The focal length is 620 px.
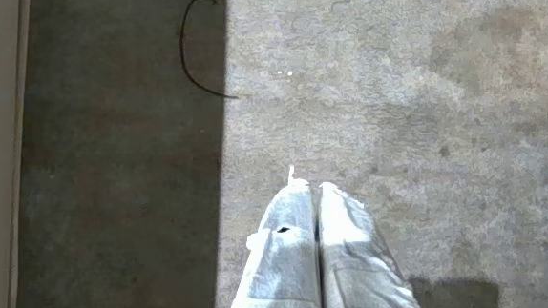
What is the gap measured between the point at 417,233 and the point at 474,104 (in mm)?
127

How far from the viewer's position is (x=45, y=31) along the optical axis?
556 mm

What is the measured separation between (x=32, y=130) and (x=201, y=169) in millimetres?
153

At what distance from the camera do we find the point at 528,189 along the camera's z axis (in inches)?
22.36

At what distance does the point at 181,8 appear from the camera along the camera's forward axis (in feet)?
1.86

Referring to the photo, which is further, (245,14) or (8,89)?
(245,14)

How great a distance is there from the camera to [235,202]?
1.817ft

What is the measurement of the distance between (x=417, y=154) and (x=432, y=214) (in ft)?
0.18

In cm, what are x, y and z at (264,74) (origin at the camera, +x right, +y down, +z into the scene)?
(-0.9, -6.8, 56.5)

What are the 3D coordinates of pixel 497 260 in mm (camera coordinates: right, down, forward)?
(204, 98, 562)

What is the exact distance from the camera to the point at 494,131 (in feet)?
1.87

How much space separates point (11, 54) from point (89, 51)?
181mm

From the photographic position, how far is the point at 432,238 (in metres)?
0.56

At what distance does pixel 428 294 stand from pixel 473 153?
0.13m

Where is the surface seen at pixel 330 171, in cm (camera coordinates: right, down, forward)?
(5.0, 1.7, 56.0)

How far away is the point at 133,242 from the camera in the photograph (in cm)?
54.5

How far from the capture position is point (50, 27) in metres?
0.56

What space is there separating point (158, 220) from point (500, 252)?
0.31 meters

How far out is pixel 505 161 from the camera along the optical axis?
56.9 centimetres

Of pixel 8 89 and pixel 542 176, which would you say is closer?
pixel 8 89
